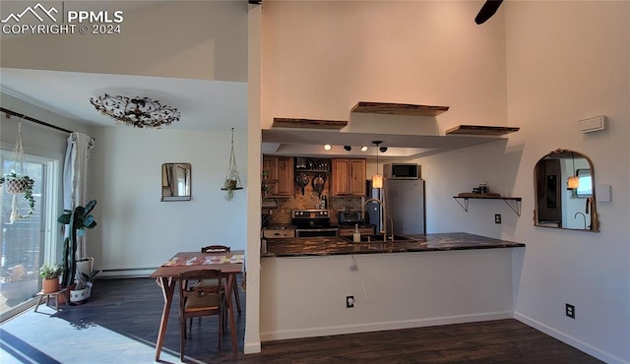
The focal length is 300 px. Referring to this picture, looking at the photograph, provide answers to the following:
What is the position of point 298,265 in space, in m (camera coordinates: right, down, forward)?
(-0.16, 0.82, 2.96)

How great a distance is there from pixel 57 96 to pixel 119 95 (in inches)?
30.4

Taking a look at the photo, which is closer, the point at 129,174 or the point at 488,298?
the point at 488,298

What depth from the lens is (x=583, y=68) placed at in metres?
2.68

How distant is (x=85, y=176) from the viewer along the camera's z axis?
4488 millimetres

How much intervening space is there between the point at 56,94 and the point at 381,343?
4.39 metres

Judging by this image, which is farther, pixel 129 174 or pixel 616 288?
pixel 129 174

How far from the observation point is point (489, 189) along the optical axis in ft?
12.3

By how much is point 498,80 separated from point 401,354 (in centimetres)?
315

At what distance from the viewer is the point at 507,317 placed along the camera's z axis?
339cm

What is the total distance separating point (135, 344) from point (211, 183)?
9.33 feet

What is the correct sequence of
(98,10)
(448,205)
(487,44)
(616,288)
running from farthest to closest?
1. (448,205)
2. (487,44)
3. (98,10)
4. (616,288)

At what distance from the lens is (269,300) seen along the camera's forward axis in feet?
9.57

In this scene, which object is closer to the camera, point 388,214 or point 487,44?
point 487,44

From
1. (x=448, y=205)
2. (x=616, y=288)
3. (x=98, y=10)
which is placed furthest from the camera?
(x=448, y=205)

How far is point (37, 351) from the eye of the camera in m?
2.71

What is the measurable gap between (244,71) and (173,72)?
26.9 inches

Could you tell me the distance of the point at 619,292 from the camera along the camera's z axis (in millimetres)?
2414

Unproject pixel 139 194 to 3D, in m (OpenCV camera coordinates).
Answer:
(-2.94, 0.21, 5.05)

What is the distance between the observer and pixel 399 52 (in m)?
3.31

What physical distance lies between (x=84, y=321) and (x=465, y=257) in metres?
4.26

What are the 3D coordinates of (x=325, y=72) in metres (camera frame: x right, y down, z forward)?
(0.11, -1.15, 3.17)

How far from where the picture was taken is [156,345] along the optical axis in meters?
2.80
